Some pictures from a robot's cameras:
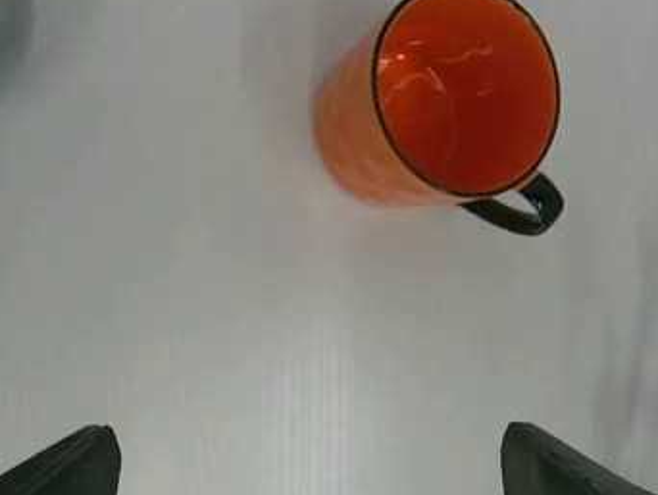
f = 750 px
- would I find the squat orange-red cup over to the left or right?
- right
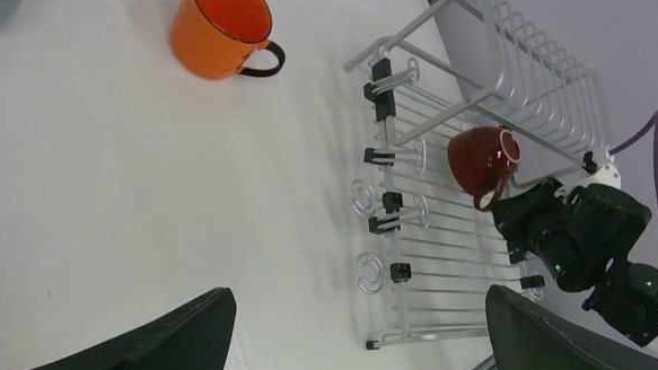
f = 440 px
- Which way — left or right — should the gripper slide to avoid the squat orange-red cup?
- right
